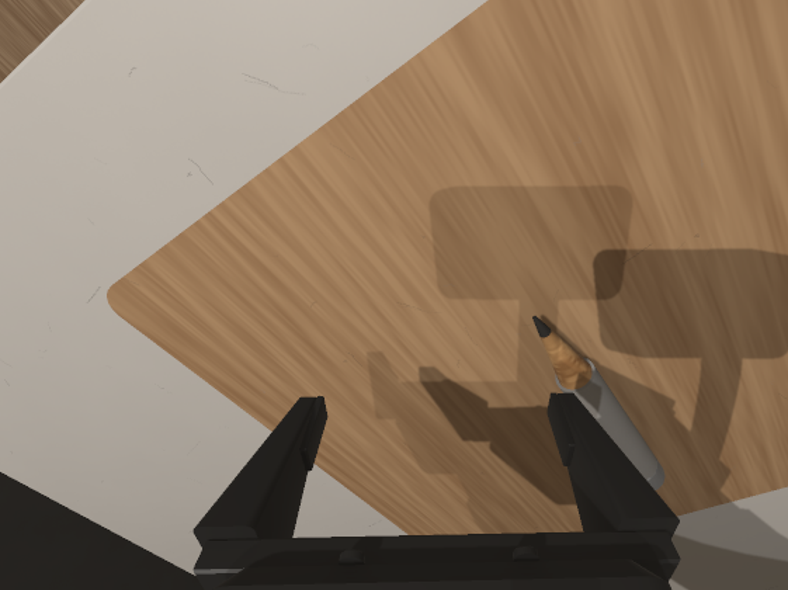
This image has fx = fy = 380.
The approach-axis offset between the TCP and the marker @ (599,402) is 3.1 cm.
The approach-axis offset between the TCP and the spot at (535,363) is 5.0 cm.
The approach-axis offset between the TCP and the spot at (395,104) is 5.0 cm.
